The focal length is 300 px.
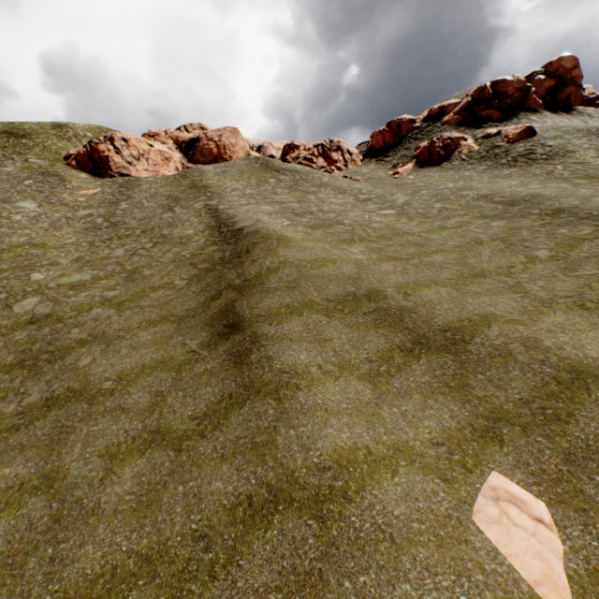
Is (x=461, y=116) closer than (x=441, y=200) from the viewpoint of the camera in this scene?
No

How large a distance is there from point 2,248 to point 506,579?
31.2m

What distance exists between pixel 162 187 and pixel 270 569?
36228 mm

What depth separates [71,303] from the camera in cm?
1616

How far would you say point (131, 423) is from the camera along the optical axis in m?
9.34

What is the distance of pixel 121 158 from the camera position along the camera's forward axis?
4034cm

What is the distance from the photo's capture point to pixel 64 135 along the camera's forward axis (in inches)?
2005

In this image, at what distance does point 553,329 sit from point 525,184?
20.2 metres

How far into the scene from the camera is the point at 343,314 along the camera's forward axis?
12.2 m

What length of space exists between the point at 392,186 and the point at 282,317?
86.8 feet

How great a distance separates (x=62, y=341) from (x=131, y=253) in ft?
29.4

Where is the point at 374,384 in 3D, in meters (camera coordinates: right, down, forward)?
(2.39, 2.69, 9.50)

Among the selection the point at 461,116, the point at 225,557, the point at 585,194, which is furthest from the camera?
the point at 461,116

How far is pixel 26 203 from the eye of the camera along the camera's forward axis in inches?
1115

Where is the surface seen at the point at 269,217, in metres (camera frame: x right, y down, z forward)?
(-2.24, -6.02, 22.02)

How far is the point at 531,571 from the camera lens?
18.1 ft

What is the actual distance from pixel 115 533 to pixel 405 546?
637 centimetres

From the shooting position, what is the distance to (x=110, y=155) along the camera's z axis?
39938 millimetres

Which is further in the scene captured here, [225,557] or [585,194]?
[585,194]

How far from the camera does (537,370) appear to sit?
9.05 m

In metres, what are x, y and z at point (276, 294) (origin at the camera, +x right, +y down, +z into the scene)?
(-1.01, -0.23, 13.22)

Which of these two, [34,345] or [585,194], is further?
[585,194]

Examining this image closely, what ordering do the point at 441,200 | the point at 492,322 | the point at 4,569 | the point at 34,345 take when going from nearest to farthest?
the point at 4,569, the point at 492,322, the point at 34,345, the point at 441,200
